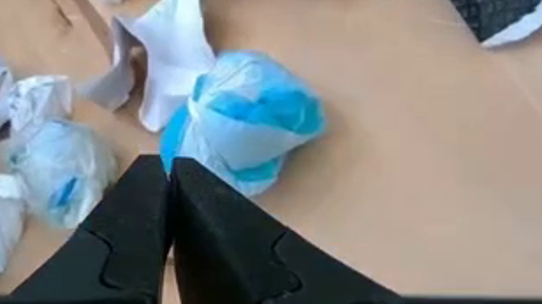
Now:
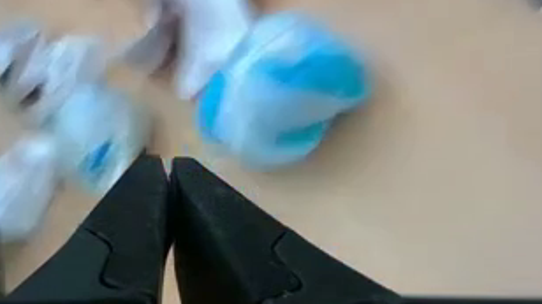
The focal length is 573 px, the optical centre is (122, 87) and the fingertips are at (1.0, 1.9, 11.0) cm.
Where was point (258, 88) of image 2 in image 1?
[219, 123]
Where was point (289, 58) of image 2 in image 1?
[247, 95]
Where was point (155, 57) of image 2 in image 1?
[121, 92]
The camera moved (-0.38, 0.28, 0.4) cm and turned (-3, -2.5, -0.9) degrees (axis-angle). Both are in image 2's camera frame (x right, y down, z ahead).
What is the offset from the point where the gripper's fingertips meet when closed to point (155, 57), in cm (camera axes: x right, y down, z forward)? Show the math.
Same point in image 1: (121, 92)
Lens distortion: small
Without the rotation = (121, 92) rotated by (3, 2.5, 0.9) degrees = (146, 62)
Disparity in x = 146 - 155 = -9 px, too small to triangulate
Depth by eye ≈ 25.3 cm
Right of the camera = (x - centre x) × depth / focal length = (155 - 122) × 25.3 / 573 = 1.5 cm
Down from the camera = (y - centre y) × depth / focal length = (57 - 87) × 25.3 / 573 = -1.3 cm
From the fingertips = (right, down, depth) - fingertips = (1.5, -1.3, 25.3) - (1.0, 1.9, 11.0) = (0.5, -3.2, 14.3) cm
Would closing now pinch that exact spot? no
